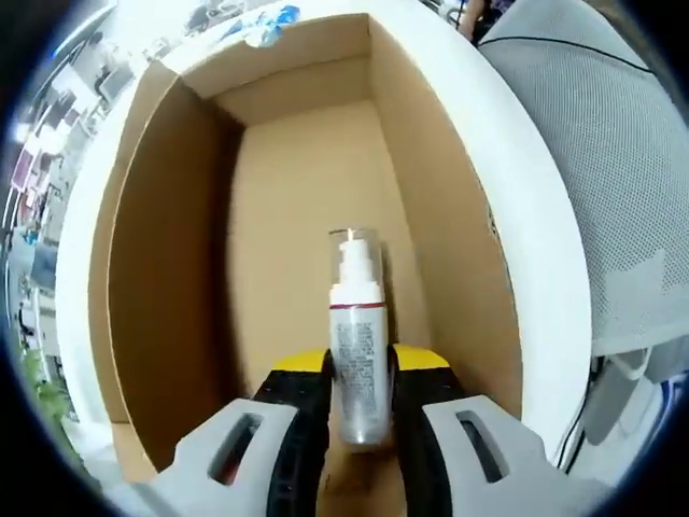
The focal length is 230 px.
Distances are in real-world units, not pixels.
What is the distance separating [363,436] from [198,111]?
9.91 inches

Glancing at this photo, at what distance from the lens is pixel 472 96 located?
175 mm

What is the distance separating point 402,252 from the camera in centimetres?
13.9

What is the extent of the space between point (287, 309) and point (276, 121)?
0.164 meters

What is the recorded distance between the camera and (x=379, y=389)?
0.093 metres

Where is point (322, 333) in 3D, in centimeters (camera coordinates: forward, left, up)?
(13.2, 1.9, -5.0)

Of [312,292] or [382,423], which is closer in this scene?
[382,423]

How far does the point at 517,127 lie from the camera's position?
0.534 feet

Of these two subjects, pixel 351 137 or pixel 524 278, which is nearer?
pixel 524 278

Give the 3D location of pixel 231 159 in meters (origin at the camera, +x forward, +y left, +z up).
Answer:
(0.170, 0.108, 0.080)

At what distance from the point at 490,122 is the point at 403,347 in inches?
8.31

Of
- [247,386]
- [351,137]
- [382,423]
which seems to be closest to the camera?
[382,423]

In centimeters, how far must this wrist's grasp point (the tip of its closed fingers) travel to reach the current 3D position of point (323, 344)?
1.8

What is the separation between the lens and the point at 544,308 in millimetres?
124

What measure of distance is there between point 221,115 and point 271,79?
0.060 m

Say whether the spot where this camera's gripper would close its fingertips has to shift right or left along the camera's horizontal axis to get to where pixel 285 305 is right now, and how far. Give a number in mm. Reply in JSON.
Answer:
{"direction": "left", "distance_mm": 40}

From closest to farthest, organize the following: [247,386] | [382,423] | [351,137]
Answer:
[382,423], [247,386], [351,137]

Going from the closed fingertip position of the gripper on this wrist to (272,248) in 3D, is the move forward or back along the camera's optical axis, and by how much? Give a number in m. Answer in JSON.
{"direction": "forward", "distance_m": 0.023}

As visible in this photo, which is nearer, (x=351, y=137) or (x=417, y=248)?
(x=417, y=248)

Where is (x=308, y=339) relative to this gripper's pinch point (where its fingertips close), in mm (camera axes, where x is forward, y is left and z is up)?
(7, 25, -4)

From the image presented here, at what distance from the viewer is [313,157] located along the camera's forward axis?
0.532 ft

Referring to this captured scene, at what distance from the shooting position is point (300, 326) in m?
0.133

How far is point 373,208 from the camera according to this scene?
0.487ft

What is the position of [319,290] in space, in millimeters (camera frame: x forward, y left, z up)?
(138, 21, -24)

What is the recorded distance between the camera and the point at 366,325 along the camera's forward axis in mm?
109

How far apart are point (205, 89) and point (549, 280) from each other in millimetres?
315

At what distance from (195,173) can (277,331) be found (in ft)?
0.434
